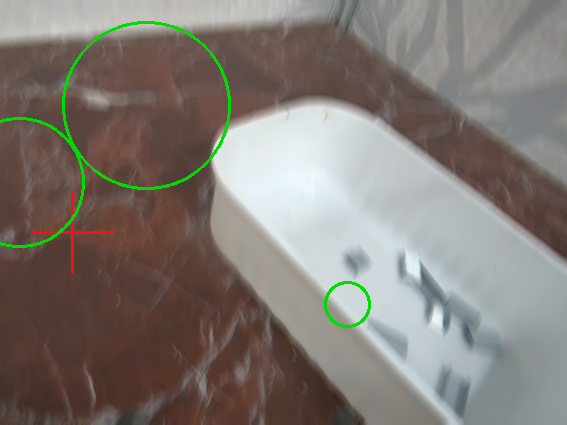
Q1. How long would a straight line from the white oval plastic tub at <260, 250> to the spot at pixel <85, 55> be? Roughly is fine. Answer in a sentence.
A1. A straight line from the white oval plastic tub at <260, 250> to the spot at pixel <85, 55> would be 0.29 m long.

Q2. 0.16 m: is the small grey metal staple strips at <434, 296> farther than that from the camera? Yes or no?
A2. Yes

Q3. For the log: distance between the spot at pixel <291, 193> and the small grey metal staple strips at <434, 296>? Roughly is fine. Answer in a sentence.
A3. Measured in 3D, the distance from the spot at pixel <291, 193> to the small grey metal staple strips at <434, 296> is 0.13 m.

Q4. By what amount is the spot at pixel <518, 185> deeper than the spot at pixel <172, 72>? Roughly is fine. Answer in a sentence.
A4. The front-to-back separation from the spot at pixel <172, 72> back to the spot at pixel <518, 185> is 0.07 m.

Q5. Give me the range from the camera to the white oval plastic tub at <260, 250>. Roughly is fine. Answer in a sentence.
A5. The white oval plastic tub at <260, 250> sits 0.24 m from the camera.

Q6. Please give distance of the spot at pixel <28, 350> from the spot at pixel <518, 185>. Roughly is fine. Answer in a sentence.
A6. From the spot at pixel <28, 350> to the spot at pixel <518, 185> it is 0.49 m.

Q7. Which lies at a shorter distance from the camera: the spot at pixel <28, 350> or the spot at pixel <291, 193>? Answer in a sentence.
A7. In the depth comparison of the spot at pixel <28, 350> and the spot at pixel <291, 193>, the closer one is the spot at pixel <28, 350>.

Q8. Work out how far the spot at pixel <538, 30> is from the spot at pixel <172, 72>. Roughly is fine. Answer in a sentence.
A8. The spot at pixel <538, 30> and the spot at pixel <172, 72> are 0.47 m apart.

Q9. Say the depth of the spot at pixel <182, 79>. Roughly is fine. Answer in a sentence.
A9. The camera depth at the spot at pixel <182, 79> is 0.42 m.

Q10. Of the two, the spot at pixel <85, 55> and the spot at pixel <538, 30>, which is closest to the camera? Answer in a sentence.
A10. Comparing the spot at pixel <85, 55> and the spot at pixel <538, 30>, the smaller distance from the camera belongs to the spot at pixel <85, 55>.

